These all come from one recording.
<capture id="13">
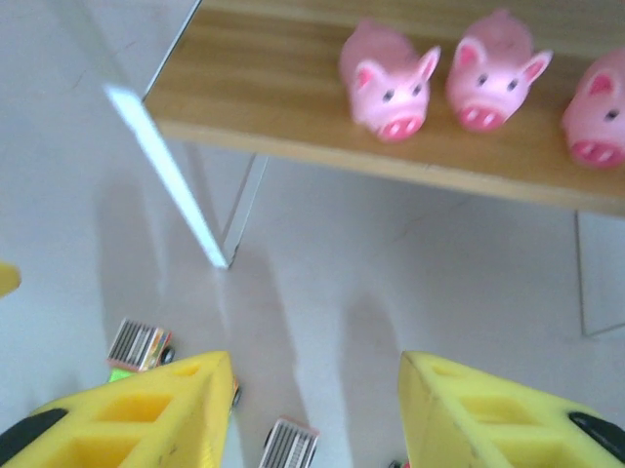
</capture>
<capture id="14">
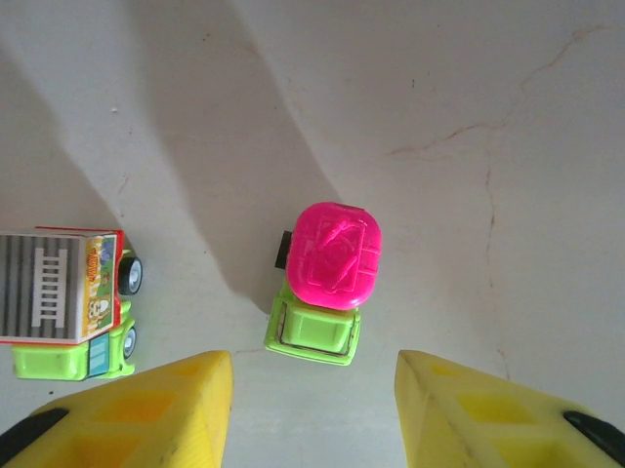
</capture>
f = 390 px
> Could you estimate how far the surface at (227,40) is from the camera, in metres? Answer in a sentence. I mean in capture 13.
The surface at (227,40) sits about 0.189 m away.
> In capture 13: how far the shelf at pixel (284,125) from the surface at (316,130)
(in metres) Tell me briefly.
Around 0.015 m.
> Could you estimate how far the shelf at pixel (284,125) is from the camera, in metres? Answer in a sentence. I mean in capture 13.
I'd say 0.164 m.
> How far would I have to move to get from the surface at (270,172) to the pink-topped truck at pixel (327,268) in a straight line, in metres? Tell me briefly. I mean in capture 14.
About 0.050 m.
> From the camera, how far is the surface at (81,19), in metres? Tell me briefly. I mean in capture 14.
Depth: 0.135 m.
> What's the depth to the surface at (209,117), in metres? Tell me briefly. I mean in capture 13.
Depth: 0.167 m.
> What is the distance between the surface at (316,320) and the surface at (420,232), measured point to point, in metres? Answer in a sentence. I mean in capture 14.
My estimate is 0.055 m.
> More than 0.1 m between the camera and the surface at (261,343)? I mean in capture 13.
yes
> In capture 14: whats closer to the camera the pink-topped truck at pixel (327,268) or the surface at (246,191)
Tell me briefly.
Going with the pink-topped truck at pixel (327,268).
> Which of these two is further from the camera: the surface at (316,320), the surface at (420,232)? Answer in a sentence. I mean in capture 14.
The surface at (420,232), it's more distant.
